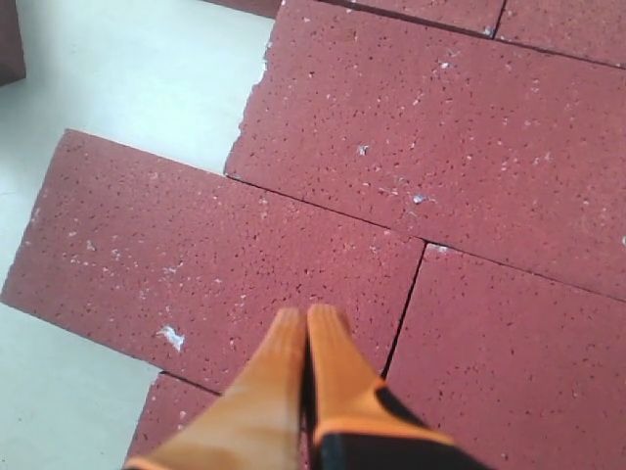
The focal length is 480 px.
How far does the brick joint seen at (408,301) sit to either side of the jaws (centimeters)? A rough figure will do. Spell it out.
Right by five centimetres.
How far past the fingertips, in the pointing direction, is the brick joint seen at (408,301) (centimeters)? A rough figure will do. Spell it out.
Thirteen centimetres.
